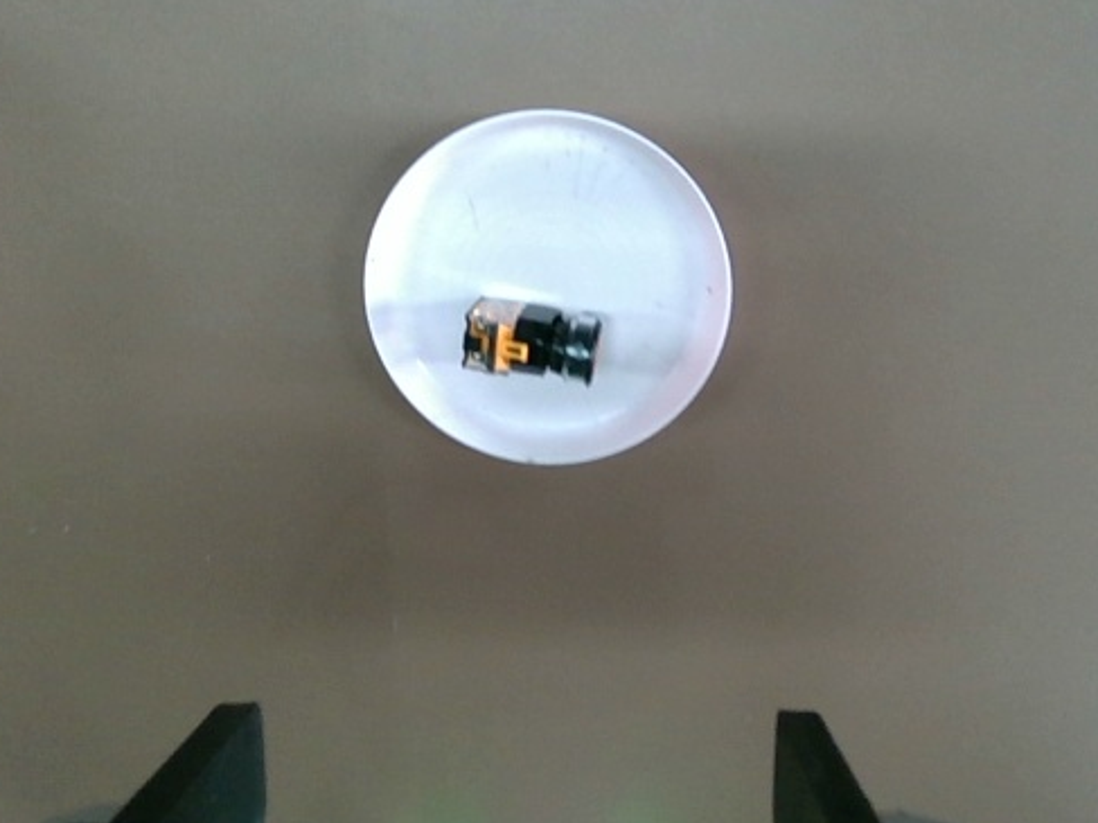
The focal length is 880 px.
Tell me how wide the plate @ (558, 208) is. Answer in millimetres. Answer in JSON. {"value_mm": 185}
